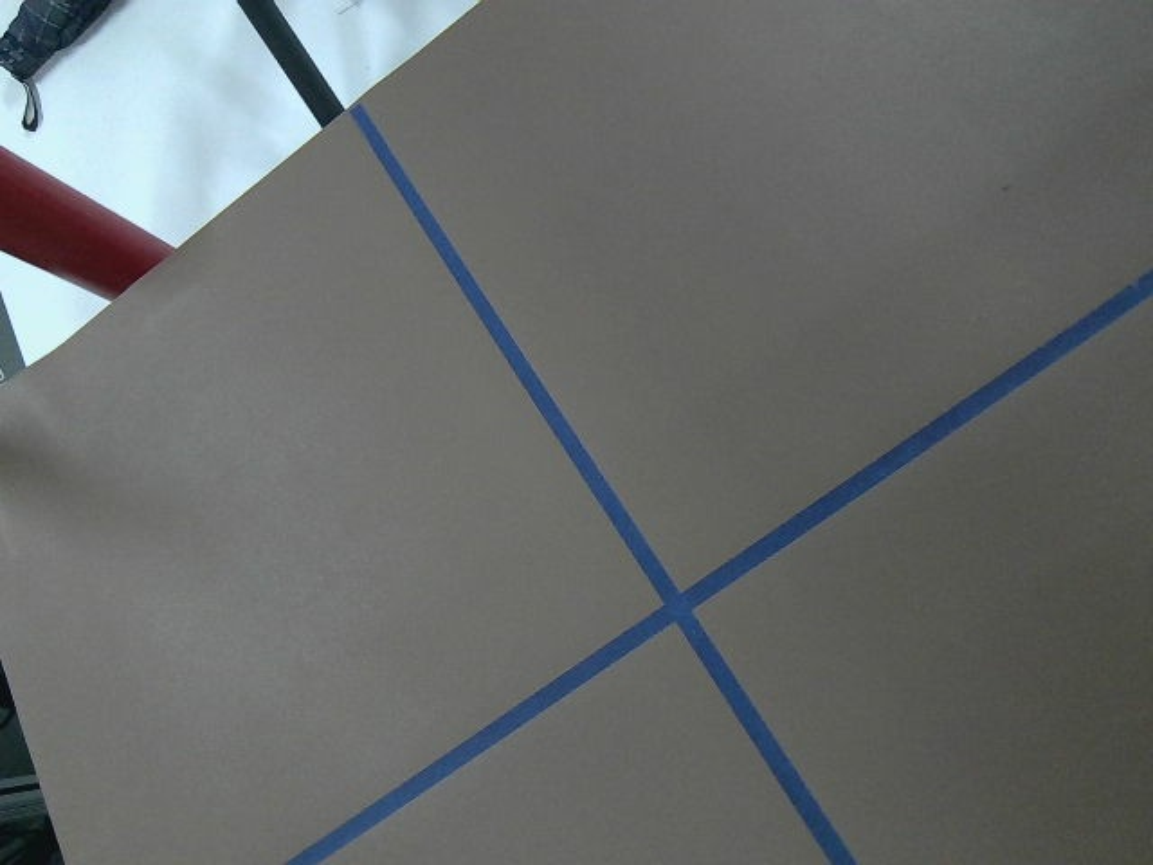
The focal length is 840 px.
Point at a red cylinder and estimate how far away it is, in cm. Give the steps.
Pixel: (54, 226)
Opposite edges: (45, 269), (86, 199)
Apparent size = √((86 - 45)² + (269 - 199)²) = 81 px
Real size ≈ 5.7 cm
Distance from the camera = focal length · real size / apparent size = 840 · 5.7 / 81 = 59.1 cm
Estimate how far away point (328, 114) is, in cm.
62.4
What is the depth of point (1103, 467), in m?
0.383
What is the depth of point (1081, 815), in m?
0.356
